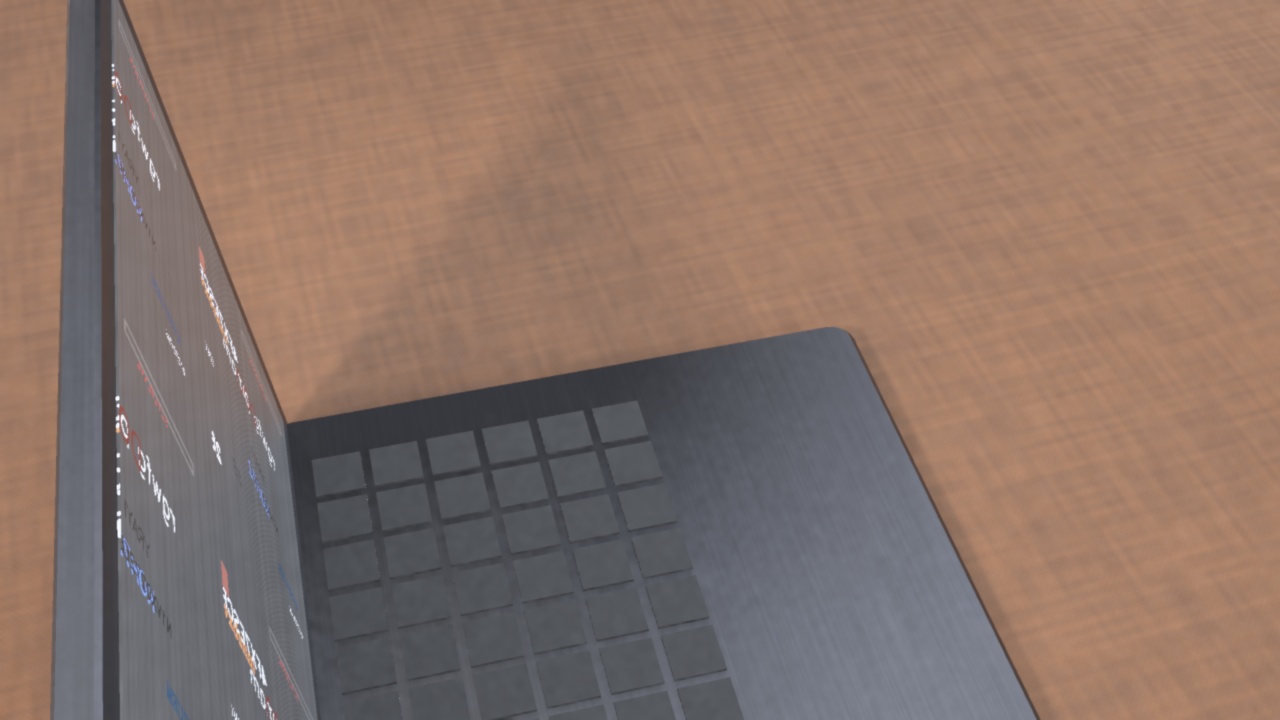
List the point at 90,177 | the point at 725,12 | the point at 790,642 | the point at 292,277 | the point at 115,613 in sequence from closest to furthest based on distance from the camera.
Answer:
the point at 115,613 → the point at 90,177 → the point at 790,642 → the point at 292,277 → the point at 725,12

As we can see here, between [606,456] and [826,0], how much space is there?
1.020 ft

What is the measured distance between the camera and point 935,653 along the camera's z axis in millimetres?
459

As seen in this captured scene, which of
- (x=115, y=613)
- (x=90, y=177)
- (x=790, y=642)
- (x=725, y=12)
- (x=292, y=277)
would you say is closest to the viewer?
(x=115, y=613)

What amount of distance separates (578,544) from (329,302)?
159mm

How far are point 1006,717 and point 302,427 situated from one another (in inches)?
9.71

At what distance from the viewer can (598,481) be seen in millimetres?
504

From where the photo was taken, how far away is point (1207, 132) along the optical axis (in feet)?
2.15

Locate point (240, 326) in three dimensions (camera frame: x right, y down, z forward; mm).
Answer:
(-121, -10, 469)

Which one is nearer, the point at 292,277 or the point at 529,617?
the point at 529,617

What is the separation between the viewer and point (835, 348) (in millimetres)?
548

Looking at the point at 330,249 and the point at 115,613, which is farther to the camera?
the point at 330,249

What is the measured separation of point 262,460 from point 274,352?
0.12 m

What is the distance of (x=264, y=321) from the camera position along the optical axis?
1.891ft

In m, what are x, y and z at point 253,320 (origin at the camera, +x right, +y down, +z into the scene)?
(-0.144, -0.015, 0.577)

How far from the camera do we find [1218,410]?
543 mm

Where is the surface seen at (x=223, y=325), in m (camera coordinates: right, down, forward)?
(-0.118, -0.010, 0.437)

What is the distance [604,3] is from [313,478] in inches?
12.38

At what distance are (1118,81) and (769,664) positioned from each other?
1.163 feet

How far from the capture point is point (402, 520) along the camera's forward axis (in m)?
0.49

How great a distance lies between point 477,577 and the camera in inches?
18.80

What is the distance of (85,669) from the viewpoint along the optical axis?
9.40 inches
